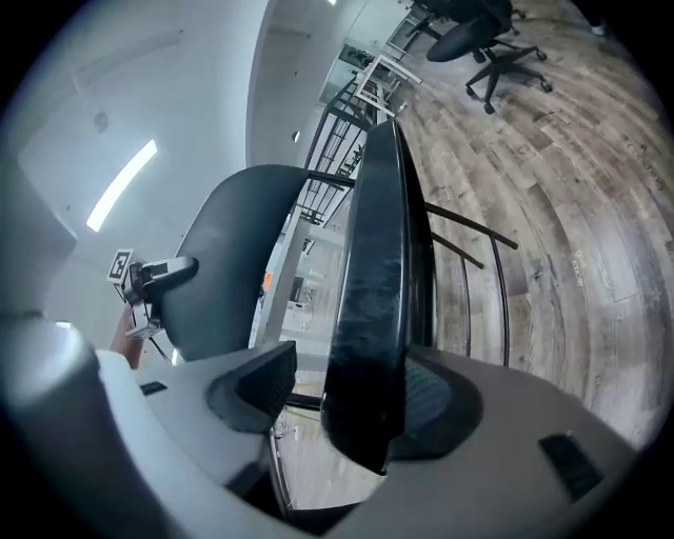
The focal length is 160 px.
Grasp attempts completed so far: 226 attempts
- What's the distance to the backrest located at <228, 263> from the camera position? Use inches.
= 9
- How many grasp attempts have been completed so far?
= 226 attempts
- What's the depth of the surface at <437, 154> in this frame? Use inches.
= 37
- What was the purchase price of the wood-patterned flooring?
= The photo cannot show that.
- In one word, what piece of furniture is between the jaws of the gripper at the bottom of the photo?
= Chair
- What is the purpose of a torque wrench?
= A torque wrench tightens a fastener to a specified torque.
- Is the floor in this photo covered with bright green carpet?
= No, it is not.
